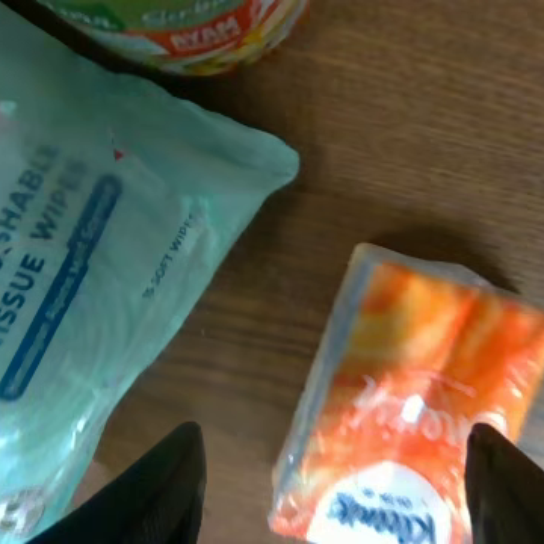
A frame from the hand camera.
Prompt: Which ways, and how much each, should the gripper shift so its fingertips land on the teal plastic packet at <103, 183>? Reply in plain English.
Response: 45 mm to the left, 46 mm up and 24 mm forward in the hand's frame.

